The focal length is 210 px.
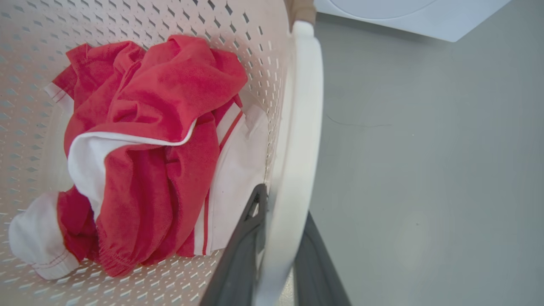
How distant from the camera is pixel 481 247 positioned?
0.705ft

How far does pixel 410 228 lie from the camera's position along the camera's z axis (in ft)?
0.72

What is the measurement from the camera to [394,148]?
8.87 inches

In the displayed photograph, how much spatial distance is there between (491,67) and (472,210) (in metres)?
0.17

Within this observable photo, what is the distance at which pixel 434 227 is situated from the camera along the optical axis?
8.62 inches

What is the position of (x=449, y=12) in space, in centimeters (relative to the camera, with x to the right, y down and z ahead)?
(18.5, -16.2, 20.5)

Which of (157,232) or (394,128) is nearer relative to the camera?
(157,232)

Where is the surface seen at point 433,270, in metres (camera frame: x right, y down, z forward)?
(0.172, 0.108, 0.216)

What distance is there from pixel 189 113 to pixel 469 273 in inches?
12.32

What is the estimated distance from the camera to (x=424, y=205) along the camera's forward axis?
0.22 meters

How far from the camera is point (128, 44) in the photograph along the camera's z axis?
0.578ft

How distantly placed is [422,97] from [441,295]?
21.5 cm

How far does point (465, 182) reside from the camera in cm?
22.0

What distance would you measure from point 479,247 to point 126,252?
0.33 m

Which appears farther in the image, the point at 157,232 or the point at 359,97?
the point at 359,97

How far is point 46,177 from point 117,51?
0.15m

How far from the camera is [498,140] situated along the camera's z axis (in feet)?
0.73

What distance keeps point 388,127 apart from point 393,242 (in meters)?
0.12

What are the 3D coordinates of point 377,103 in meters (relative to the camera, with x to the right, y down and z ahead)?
(0.116, -0.072, 0.228)

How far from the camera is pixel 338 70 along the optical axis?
231 millimetres

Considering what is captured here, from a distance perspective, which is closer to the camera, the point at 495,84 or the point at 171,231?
the point at 171,231
